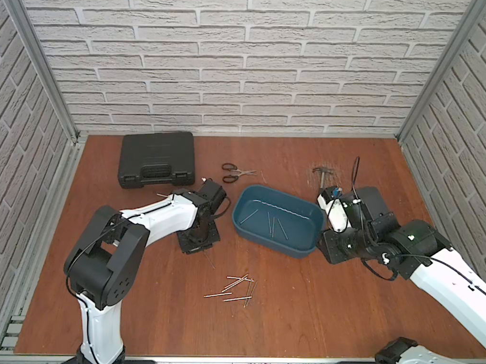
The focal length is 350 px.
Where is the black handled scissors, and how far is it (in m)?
(230, 166), 1.141 m
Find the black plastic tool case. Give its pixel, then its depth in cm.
(163, 157), 110.6 cm
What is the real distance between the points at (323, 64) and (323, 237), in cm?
59.5
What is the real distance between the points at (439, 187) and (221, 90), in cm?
74.7
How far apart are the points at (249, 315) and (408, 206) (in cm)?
59.1
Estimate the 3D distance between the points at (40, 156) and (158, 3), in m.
0.58
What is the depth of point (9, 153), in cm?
89.8
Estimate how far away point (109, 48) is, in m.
1.01
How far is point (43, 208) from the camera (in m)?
1.08
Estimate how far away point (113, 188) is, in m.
1.07
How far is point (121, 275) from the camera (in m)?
0.50
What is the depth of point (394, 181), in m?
1.11
